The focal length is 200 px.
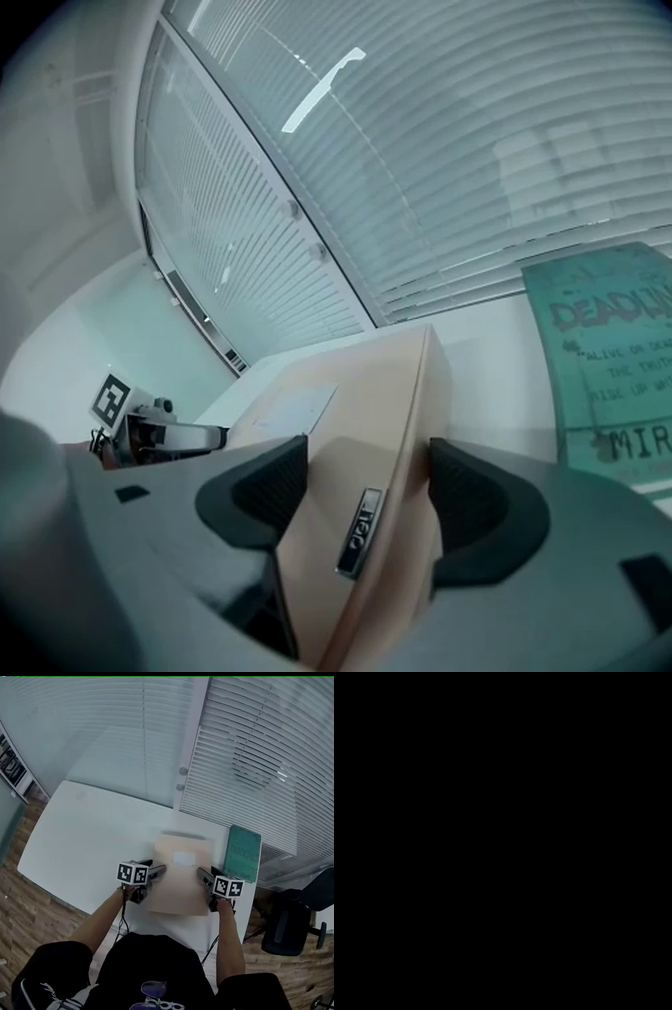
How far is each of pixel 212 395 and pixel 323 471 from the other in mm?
2221

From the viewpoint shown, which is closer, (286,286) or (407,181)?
(407,181)

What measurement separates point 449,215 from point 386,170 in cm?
11.4

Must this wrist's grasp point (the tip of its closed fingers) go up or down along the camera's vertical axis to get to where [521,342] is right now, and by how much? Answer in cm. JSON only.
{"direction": "up", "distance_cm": 4.7}

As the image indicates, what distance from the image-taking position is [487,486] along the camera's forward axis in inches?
1.96

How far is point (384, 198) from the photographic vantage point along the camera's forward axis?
26.1 cm

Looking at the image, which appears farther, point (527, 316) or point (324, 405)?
point (527, 316)

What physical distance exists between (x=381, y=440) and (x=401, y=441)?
11mm

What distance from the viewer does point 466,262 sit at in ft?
0.79

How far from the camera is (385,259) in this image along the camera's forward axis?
32.0 cm

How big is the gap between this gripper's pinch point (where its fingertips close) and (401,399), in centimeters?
3.6

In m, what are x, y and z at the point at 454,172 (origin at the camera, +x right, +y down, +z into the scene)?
(0.146, -0.213, 0.183)

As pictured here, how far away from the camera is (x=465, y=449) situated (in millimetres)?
74

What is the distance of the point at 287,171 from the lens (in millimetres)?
313

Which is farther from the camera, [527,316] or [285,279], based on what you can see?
[285,279]

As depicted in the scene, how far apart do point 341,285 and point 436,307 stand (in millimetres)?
187

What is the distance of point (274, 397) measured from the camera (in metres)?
0.19

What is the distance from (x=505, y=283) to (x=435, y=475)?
275 millimetres

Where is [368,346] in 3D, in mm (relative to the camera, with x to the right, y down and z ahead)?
(28, 9, 171)

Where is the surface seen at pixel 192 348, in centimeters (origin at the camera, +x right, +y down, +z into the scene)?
(-146.4, 12.4, 182.1)

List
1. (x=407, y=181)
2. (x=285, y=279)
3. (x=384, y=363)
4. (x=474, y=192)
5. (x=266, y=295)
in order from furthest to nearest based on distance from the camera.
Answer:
(x=266, y=295) → (x=285, y=279) → (x=407, y=181) → (x=474, y=192) → (x=384, y=363)

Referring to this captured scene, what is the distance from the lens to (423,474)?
94mm

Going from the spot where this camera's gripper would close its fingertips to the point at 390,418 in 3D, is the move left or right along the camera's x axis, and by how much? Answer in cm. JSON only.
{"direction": "right", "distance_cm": 2.5}

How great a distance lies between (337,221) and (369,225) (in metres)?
0.07

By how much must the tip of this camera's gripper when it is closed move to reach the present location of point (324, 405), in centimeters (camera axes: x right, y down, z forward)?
(-1.5, -0.2, 3.5)

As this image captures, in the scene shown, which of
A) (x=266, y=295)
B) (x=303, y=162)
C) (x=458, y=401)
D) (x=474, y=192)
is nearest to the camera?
(x=458, y=401)

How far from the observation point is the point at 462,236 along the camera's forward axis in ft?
0.74
